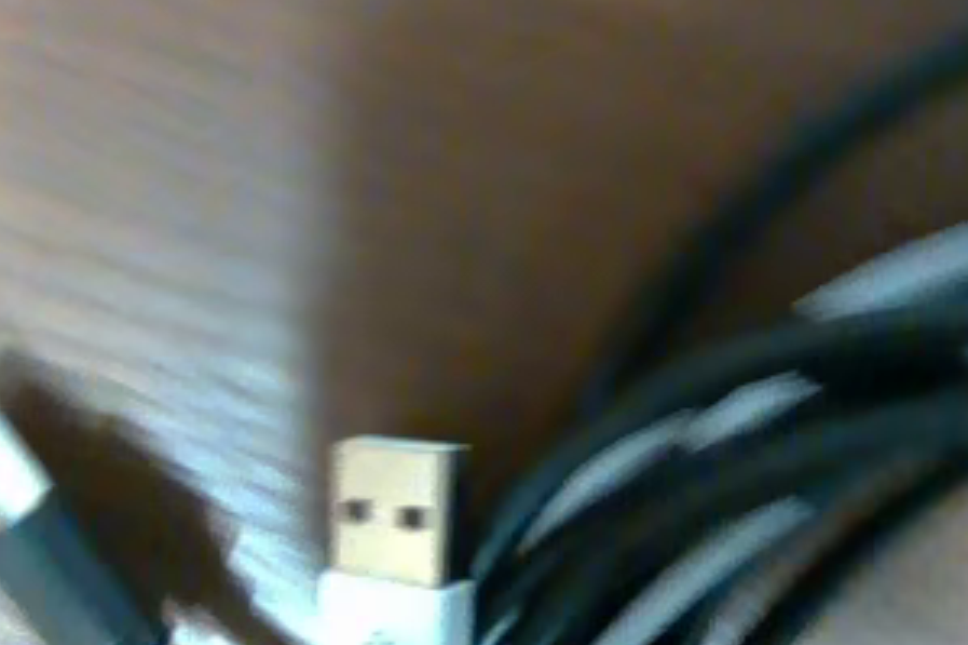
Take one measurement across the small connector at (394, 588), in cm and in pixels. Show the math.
True size ≈ 1.4 cm
Edges: (318, 588), (471, 588)
Size in the image = 471 - 318 = 153 px
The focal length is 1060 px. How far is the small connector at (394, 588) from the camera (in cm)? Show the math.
Depth = focal length · true size / size in the image = 1060 · 1.4 / 153 = 9.7 cm
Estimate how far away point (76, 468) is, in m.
0.107
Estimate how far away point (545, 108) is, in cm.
9.3
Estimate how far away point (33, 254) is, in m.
0.101
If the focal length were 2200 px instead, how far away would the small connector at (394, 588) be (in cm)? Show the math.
Depth = focal length · true size / size in the image = 2200 · 1.4 / 153 = 20.1 cm
